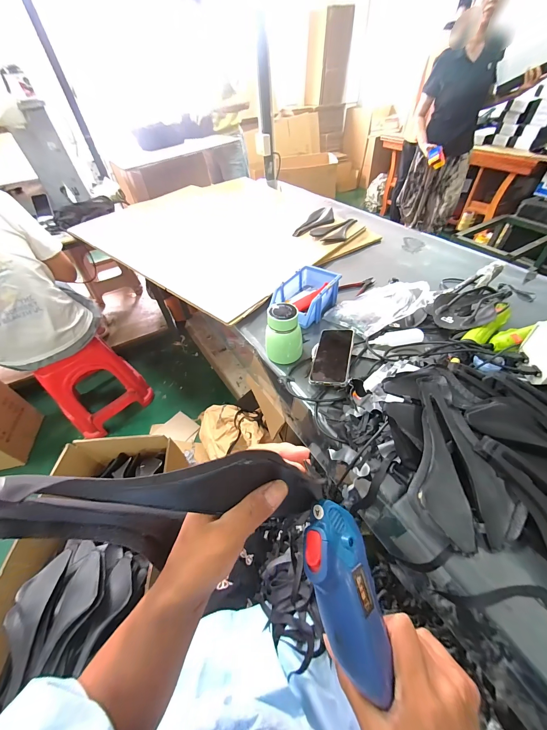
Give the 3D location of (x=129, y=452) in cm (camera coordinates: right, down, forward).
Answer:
(-47.6, 28.7, 88.7)

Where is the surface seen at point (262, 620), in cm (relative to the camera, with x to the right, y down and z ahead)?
(-2.0, 45.4, 47.8)

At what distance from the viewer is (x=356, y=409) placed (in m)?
0.508

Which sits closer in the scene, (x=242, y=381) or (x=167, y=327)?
(x=242, y=381)

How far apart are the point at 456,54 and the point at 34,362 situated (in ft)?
9.072

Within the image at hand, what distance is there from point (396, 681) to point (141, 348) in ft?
6.154

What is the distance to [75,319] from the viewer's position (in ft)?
3.716

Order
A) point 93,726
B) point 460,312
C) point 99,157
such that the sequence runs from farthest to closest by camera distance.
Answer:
point 99,157
point 460,312
point 93,726

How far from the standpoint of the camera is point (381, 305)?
24.85 inches

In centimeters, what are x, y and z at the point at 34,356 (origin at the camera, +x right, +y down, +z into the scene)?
(-95.8, -3.2, 107.7)

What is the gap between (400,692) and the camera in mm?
184

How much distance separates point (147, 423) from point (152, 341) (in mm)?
582

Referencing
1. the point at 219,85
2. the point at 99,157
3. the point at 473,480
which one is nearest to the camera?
the point at 473,480

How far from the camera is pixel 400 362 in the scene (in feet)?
1.797

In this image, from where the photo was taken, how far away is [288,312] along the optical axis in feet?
1.780

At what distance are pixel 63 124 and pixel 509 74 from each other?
2.591 meters

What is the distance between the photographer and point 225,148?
6.625ft

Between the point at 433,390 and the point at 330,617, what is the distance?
354 millimetres

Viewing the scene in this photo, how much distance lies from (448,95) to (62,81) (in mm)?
2205

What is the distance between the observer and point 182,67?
5.894 ft

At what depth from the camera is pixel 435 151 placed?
5.736ft

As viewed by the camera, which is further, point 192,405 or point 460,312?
point 192,405

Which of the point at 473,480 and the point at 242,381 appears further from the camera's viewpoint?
the point at 242,381
